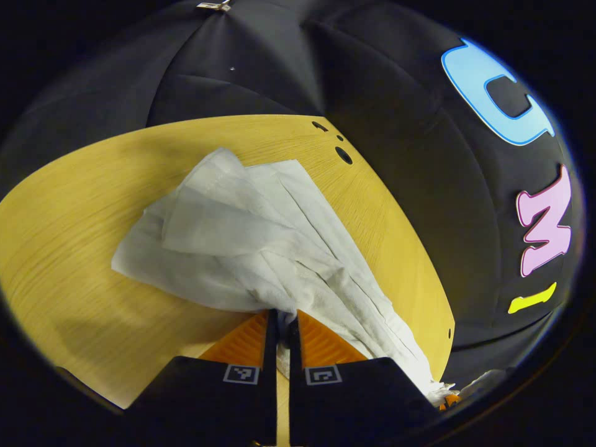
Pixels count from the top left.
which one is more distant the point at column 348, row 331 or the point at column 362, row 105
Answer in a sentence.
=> The farther one is the point at column 362, row 105.
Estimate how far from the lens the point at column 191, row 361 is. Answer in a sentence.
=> The depth is 0.054 metres.
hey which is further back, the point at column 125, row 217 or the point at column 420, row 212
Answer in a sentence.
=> The point at column 420, row 212 is more distant.
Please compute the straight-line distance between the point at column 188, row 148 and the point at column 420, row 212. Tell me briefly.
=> Around 0.573 metres.
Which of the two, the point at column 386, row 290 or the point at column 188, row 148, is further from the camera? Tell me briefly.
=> Farther: the point at column 386, row 290
